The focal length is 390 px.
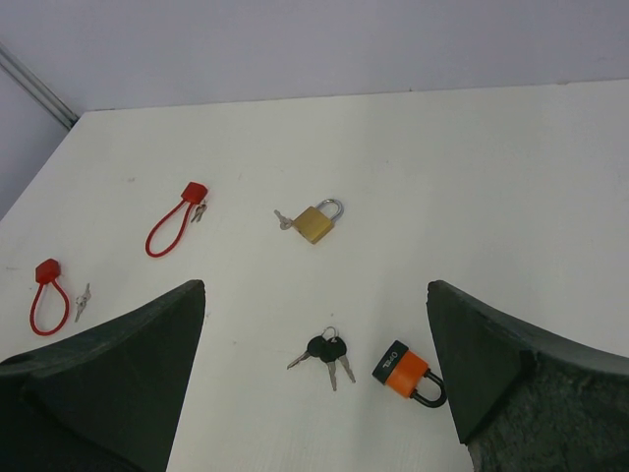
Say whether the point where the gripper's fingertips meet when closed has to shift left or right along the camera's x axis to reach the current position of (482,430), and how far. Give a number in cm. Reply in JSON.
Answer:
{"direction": "right", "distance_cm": 4.3}

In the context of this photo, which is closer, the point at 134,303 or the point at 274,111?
the point at 134,303

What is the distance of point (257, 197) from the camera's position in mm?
611

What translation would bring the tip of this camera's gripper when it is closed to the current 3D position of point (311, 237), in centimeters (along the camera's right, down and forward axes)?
(-0.9, -2.3, 37.6)

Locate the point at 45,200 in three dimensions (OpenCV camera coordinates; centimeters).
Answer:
(-55.2, -8.2, 77.1)

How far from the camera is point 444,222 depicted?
494mm

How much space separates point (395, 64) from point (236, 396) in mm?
536

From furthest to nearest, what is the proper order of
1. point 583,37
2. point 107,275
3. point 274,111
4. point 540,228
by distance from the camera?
point 274,111
point 107,275
point 583,37
point 540,228

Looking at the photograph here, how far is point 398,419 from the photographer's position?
38.9 cm

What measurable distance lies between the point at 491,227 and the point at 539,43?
0.28 meters

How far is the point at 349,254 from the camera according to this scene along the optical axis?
509mm

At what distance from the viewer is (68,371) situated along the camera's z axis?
0.07 m

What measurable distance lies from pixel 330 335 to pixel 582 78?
51.5 cm

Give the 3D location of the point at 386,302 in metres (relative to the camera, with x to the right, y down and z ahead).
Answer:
(0.082, 0.074, 0.459)

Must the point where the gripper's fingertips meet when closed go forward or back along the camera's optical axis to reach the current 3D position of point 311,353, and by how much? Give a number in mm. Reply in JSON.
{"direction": "forward", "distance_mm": 297}

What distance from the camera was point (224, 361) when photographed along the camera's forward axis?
476 mm

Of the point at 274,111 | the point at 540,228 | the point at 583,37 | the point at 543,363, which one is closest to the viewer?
the point at 543,363

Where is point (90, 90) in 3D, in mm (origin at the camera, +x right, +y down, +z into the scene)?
(-508, -334, 851)

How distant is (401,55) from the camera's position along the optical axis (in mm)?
592

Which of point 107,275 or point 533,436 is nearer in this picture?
point 533,436

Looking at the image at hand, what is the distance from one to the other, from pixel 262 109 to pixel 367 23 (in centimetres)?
25.4

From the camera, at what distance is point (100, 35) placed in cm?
70.6

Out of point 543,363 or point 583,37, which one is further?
point 583,37

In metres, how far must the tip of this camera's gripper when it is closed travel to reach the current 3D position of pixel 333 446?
0.31

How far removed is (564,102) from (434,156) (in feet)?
0.65

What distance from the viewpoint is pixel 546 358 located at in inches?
2.87

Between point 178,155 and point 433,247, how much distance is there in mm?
507
